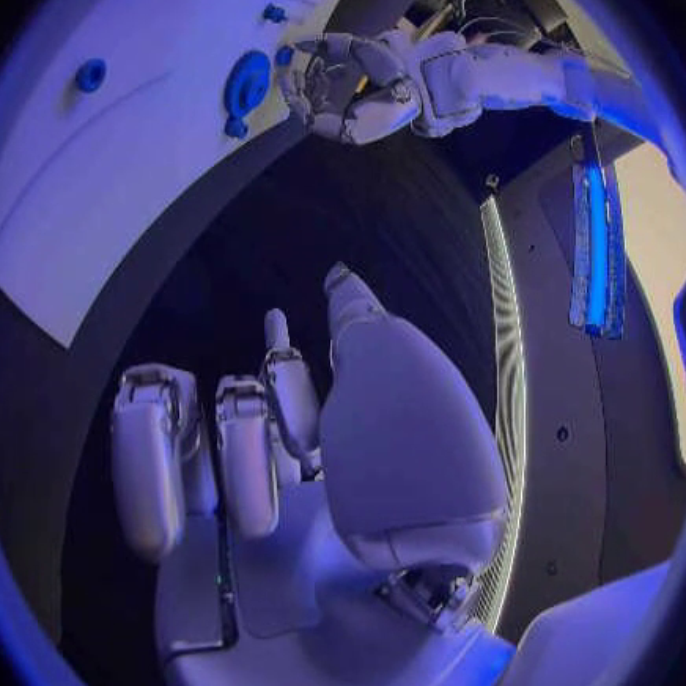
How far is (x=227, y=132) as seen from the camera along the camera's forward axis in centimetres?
17.1

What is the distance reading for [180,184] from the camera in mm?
156

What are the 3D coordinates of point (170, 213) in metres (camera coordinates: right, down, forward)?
(-0.185, -0.116, 0.169)

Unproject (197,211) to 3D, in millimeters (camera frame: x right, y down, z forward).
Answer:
(-192, -144, 223)

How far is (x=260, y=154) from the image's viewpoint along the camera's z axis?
0.981 feet

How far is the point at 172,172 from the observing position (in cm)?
13.4

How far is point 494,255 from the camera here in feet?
5.751

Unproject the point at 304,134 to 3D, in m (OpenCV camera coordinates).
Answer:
(-0.089, -0.411, 0.422)

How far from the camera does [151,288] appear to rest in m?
0.199

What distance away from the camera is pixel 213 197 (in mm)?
242

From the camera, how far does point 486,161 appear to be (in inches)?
68.85

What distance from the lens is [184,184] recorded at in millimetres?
164
